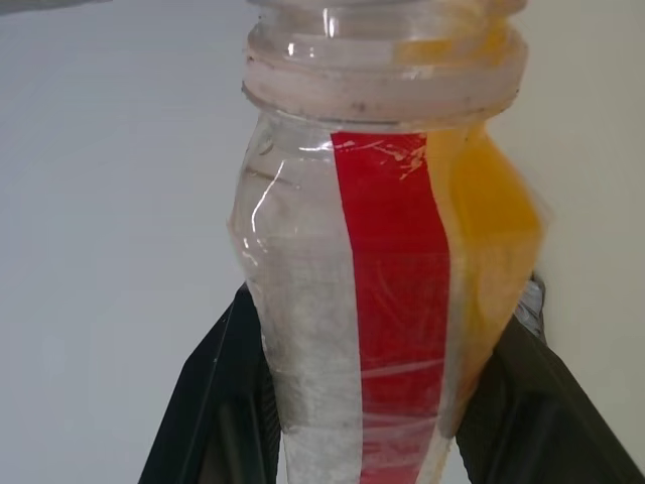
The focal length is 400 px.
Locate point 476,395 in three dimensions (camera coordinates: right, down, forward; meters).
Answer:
(0.027, 0.026, 0.070)

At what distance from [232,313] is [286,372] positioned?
1.5cm

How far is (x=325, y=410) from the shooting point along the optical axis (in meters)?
0.07

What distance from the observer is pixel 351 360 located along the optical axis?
6.5 centimetres

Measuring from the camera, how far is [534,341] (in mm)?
68

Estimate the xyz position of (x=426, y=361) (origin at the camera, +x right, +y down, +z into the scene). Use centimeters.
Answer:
(1.7, 1.9, 6.5)

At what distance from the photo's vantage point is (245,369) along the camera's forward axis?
0.205 feet

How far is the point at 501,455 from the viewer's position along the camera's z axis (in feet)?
0.21

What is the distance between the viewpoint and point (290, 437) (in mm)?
74

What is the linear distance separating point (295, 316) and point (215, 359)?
0.048ft

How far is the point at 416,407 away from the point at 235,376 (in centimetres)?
3.2

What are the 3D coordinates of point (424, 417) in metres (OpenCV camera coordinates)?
(0.018, 0.030, 0.070)

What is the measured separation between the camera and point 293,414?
7.1cm

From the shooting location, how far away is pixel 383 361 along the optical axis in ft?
0.21

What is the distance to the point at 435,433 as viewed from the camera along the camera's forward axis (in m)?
0.07
